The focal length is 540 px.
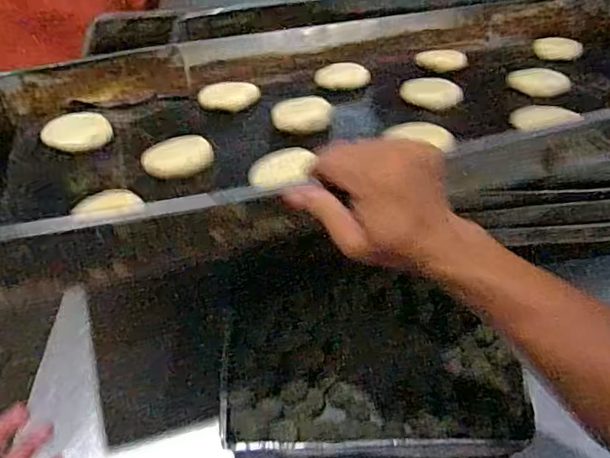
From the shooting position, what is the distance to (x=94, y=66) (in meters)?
0.69

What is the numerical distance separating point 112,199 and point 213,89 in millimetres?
221

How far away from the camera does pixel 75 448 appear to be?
0.66m

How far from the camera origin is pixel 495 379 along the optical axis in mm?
647

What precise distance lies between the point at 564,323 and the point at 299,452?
0.35 metres

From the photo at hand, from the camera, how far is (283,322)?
706 millimetres

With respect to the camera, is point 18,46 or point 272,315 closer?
point 272,315

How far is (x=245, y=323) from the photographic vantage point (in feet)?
2.28

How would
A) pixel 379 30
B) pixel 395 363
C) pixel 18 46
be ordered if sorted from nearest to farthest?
pixel 395 363 → pixel 379 30 → pixel 18 46

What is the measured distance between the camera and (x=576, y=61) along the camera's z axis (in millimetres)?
744

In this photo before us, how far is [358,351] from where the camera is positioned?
70.5 centimetres

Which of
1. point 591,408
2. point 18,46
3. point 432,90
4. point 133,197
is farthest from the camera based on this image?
point 18,46

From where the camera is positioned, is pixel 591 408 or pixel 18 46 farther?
pixel 18 46

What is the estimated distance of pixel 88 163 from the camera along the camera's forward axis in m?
0.60

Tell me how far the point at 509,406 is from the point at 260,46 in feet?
1.83

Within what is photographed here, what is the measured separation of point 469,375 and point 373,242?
1.218 ft

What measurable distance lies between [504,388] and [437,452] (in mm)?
115

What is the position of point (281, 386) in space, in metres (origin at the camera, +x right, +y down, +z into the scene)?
(-0.026, 0.192, 0.671)

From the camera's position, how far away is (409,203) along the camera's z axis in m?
0.37

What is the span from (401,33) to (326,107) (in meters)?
0.25

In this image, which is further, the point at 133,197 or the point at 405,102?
the point at 405,102

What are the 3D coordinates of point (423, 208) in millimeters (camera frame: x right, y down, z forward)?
(84, -14, 375)

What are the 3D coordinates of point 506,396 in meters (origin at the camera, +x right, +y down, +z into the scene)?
(0.241, 0.200, 0.632)
